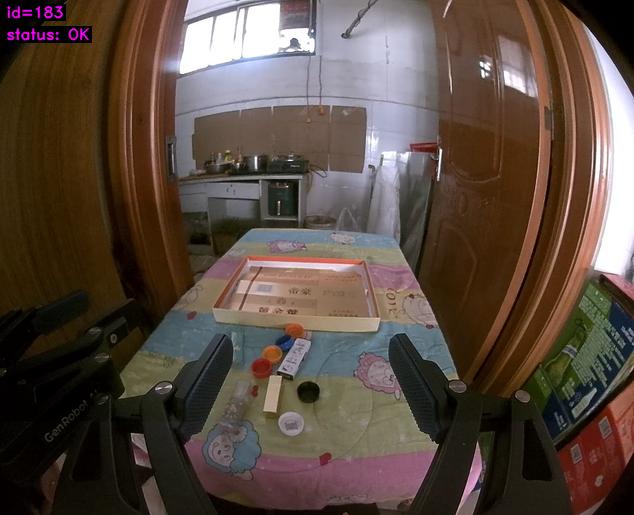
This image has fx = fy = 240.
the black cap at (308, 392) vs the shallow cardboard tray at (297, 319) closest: the black cap
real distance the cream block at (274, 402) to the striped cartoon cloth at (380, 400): 6 in
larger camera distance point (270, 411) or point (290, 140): point (290, 140)
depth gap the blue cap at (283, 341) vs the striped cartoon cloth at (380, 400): 4 in
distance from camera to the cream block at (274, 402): 11 in
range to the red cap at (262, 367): 13 in
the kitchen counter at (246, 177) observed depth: 71 in
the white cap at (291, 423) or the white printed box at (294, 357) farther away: the white printed box
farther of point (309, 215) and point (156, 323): point (309, 215)
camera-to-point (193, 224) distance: 84 in
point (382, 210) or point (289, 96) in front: point (382, 210)
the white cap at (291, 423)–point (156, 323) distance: 14 in
